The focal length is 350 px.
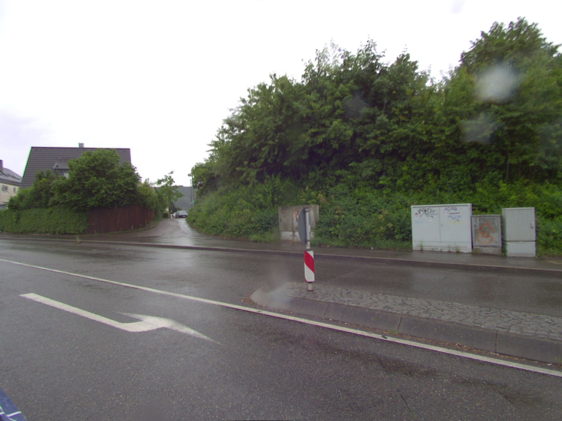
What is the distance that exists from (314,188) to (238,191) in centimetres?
545

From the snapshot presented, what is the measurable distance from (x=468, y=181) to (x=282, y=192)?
7976 mm

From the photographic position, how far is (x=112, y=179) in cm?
2376

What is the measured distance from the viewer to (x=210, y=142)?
84.4ft

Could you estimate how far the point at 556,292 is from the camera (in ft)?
36.6

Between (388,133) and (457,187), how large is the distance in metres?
3.53

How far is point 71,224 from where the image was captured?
22.5 metres

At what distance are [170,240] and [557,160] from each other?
16.8m

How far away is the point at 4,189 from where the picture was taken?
56.4 metres

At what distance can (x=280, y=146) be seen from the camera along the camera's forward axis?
1765cm

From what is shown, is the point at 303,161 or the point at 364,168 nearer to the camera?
the point at 364,168

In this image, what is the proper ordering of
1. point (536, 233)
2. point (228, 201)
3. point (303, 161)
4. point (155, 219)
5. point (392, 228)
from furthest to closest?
1. point (155, 219)
2. point (228, 201)
3. point (303, 161)
4. point (392, 228)
5. point (536, 233)

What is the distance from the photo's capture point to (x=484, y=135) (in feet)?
44.8

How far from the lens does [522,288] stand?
1096cm

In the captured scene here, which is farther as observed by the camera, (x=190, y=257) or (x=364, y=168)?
(x=364, y=168)

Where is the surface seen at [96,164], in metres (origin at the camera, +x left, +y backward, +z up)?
(11.63, -21.49, 2.83)

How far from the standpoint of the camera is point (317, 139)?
52.7 feet

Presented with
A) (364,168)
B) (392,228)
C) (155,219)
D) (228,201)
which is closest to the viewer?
(392,228)

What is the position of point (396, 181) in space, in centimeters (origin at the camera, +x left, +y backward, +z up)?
(-520, -1609, 129)

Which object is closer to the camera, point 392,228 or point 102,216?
point 392,228

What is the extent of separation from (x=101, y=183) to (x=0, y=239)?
9.15 meters

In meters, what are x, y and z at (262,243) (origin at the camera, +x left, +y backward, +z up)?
(0.85, -15.90, -1.45)

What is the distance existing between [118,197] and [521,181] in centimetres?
2099
